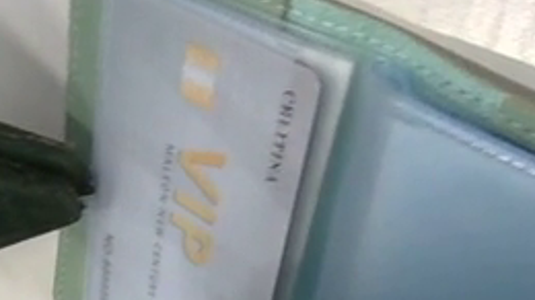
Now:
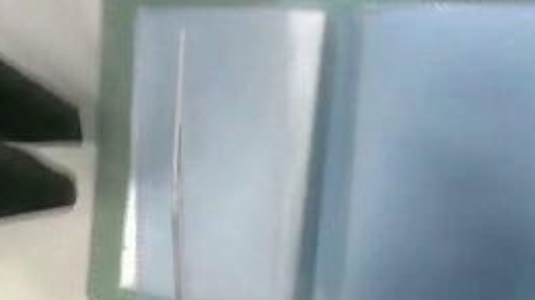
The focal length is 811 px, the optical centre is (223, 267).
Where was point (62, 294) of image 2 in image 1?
out of view
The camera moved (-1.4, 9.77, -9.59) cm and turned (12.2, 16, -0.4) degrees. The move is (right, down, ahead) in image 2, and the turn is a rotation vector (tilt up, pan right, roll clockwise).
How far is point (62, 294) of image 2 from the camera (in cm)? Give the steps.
In image 1: out of view, so can't triangulate
Estimated depth ≈ 29.0 cm
